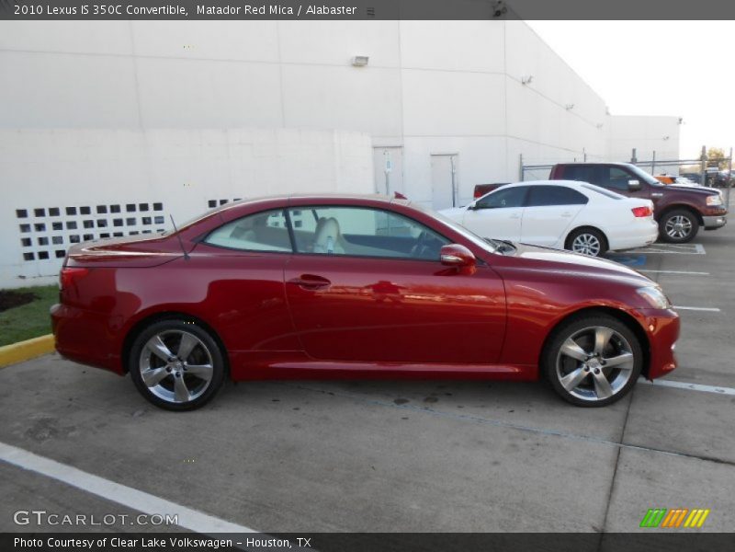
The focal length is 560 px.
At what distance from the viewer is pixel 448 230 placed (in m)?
4.05

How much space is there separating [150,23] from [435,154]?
359 inches

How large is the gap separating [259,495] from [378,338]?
1.33 metres

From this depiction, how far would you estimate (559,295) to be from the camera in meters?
3.86

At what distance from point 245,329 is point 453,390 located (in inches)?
65.8

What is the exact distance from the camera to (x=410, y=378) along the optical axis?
13.2 ft

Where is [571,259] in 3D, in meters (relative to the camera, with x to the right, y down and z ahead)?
(1.57, -0.12, 4.34)

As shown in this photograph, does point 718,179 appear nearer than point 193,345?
No

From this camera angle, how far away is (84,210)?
8.84 meters

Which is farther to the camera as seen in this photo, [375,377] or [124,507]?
[375,377]

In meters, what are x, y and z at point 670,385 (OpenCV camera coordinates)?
(2.37, 0.86, 4.42)

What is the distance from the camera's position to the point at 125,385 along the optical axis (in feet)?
15.3

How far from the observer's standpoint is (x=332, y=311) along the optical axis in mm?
3895

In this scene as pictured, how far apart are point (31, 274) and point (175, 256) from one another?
5747 millimetres

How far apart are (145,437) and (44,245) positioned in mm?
6068

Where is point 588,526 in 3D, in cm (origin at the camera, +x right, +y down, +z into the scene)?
(108, 122, 275)

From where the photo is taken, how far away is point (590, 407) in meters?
4.03

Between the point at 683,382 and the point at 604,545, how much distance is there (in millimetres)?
2363

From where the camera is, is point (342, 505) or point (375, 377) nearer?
point (342, 505)

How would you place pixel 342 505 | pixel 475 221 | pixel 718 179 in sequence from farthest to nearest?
pixel 718 179
pixel 475 221
pixel 342 505

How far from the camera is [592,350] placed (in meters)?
3.97

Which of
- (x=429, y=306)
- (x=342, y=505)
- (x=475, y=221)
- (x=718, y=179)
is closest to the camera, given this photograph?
(x=342, y=505)

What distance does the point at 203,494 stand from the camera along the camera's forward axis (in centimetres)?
308
